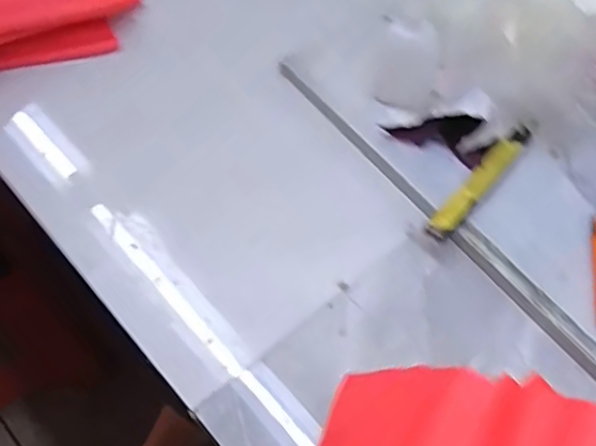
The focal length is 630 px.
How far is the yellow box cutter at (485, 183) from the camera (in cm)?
42.5
